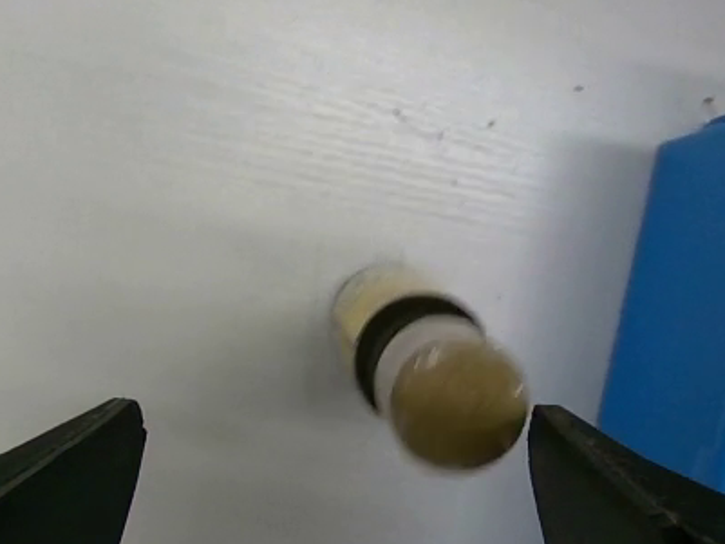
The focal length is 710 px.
Find the distance between the spot at pixel (x=310, y=418) and the camera. [millimetres] Just the number. 288
quick q: the spot at pixel (x=402, y=376) under 60 mm from the cam? no
Depth check: is the spot at pixel (x=577, y=315) in front of the spot at pixel (x=704, y=273) from the camera's point of view? no
